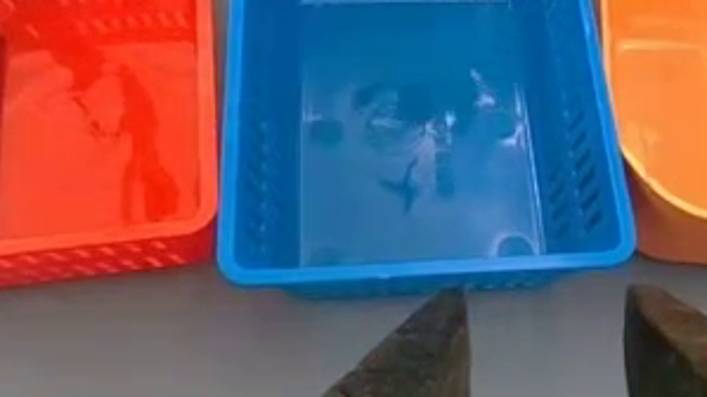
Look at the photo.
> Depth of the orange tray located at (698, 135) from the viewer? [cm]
27.6 centimetres.
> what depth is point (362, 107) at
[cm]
28.9 centimetres.
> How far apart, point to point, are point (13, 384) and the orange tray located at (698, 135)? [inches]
9.8 inches.
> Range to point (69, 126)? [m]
0.291 metres.
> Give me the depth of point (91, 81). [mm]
298 millimetres.
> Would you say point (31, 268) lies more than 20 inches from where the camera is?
No.
